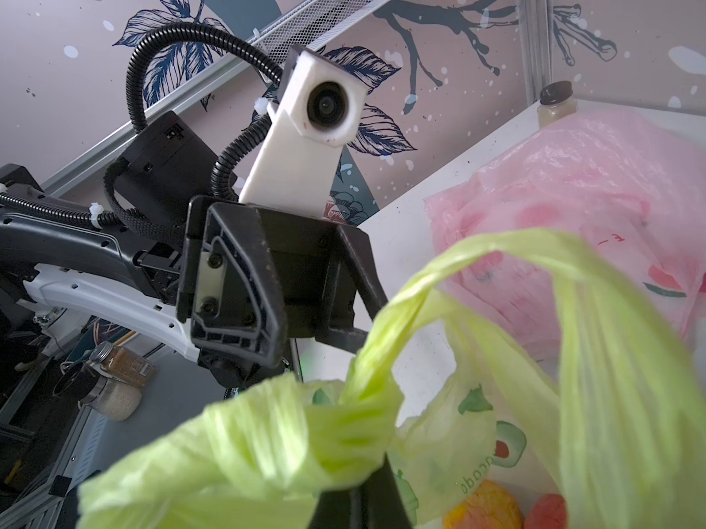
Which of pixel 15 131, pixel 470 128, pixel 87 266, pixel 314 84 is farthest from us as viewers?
pixel 470 128

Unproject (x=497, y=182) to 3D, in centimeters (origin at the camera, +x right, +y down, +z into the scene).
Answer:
(25.1, -13.2, 51.3)

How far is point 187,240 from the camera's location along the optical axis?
15.4 cm

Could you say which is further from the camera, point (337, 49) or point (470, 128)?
point (470, 128)

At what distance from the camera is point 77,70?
47.2cm

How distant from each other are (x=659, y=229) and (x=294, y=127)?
44.8 centimetres

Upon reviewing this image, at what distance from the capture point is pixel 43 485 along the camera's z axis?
56.7cm

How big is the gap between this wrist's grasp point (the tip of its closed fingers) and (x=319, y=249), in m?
0.102

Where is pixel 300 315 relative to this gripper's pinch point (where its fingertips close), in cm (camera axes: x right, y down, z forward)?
(-3.2, -2.1, 8.0)

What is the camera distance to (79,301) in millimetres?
325

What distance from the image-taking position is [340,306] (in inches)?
7.02

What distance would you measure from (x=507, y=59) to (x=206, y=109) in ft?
2.126

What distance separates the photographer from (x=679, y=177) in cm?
34.0

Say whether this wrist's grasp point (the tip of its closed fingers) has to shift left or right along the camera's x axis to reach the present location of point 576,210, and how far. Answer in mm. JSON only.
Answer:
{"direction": "right", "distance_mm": 319}

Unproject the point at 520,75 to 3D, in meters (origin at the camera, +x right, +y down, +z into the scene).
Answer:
(0.391, -0.412, 0.685)

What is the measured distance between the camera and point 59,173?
509 mm

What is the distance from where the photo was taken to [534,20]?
0.615 m

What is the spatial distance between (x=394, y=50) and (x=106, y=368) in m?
0.822

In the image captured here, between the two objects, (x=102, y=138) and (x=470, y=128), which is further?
(x=470, y=128)

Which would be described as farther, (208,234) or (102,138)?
(102,138)

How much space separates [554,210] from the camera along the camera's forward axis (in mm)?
444

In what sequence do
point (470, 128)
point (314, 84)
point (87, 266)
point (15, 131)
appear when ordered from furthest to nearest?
point (470, 128)
point (15, 131)
point (87, 266)
point (314, 84)

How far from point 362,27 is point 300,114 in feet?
1.765

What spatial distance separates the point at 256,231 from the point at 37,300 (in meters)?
0.347

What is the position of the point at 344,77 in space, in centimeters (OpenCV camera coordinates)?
(-0.4, -8.4, 14.2)

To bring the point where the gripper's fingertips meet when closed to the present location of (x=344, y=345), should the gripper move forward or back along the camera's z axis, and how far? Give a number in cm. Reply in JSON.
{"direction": "forward", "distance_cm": 6.8}

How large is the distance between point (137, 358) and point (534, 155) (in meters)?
0.857
